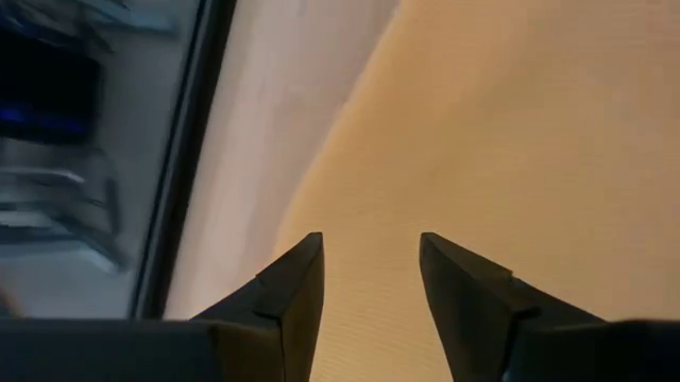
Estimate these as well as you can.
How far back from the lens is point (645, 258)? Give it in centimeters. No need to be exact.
Around 13 centimeters.
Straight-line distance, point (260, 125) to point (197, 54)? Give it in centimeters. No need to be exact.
I'd say 8 centimeters.
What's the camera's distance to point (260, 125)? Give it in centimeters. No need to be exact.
Maybe 23 centimeters.
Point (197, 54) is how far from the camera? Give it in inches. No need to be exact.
Roughly 10 inches from the viewpoint.
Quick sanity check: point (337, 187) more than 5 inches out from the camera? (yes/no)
yes
